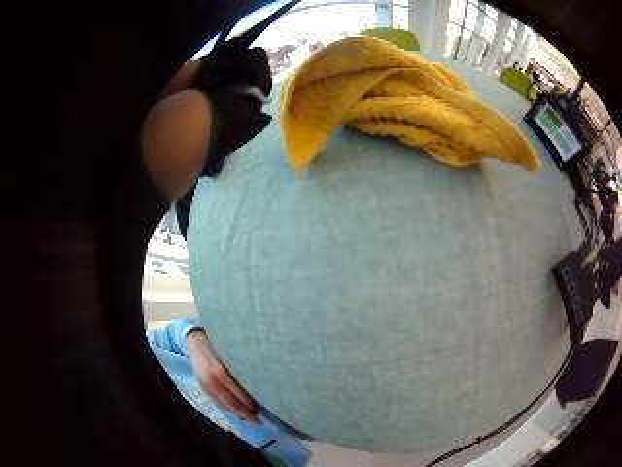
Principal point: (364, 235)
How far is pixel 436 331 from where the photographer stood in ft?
0.324

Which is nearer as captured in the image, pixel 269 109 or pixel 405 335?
pixel 405 335

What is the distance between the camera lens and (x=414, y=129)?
0.115 meters

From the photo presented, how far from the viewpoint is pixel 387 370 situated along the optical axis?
3.77 inches

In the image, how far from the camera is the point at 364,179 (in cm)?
14.0

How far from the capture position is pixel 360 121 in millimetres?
131

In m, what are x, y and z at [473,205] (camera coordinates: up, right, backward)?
(0.026, 0.095, -0.117)

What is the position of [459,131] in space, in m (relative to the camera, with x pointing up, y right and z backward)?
(0.081, 0.074, -0.092)

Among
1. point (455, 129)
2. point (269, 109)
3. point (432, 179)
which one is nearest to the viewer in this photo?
point (455, 129)

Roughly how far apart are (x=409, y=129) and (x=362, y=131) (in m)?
0.059

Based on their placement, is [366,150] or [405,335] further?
[366,150]

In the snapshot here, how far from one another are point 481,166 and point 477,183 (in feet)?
0.081

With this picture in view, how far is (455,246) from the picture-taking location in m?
0.114

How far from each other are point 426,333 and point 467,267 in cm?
6.0

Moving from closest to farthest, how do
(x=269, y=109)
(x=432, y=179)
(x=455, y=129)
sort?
(x=455, y=129) → (x=432, y=179) → (x=269, y=109)

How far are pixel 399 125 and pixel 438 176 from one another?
0.058 metres

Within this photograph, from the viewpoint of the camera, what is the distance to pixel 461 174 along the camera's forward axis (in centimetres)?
12.4

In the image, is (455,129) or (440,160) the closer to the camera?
(455,129)

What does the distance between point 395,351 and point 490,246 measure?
4.54 inches

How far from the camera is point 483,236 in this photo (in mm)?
110

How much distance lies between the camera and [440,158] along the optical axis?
126mm

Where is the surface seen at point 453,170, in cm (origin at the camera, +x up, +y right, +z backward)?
(6.1, 8.3, -12.6)

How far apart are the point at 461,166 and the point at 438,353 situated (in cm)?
16.3
